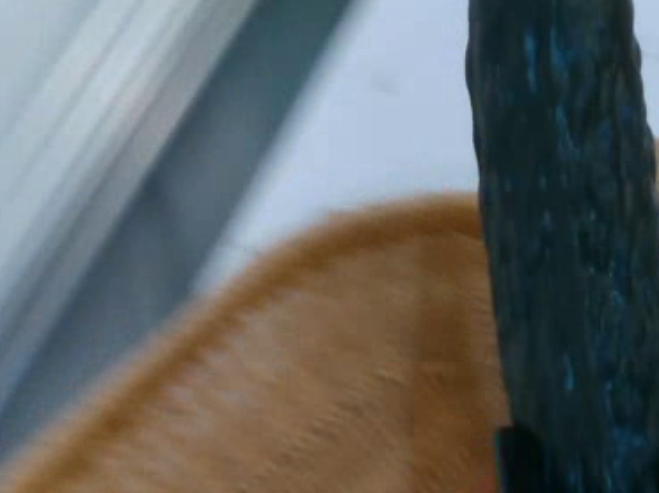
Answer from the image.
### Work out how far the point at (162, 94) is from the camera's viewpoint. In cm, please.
70.2

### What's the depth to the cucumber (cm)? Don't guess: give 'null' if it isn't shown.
16.1

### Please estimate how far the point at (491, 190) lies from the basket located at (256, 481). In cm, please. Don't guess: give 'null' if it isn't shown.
31.9

